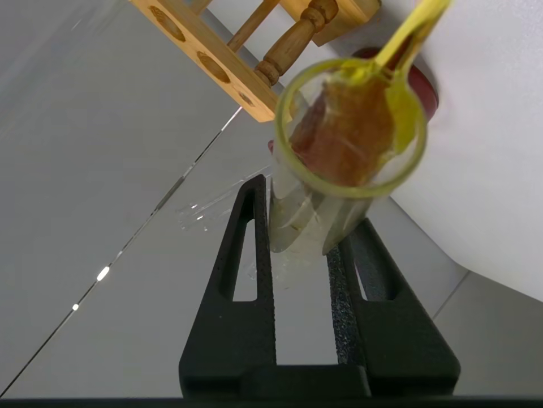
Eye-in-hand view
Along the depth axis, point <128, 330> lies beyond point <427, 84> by eight inches.
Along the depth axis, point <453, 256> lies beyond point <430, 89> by twelve inches.
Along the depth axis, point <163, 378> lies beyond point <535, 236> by six inches.
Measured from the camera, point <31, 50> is thirteen inches away.
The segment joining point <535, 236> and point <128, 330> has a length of seventeen inches.
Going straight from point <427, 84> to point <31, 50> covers fourteen inches.
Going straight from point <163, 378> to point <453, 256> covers seventeen inches.
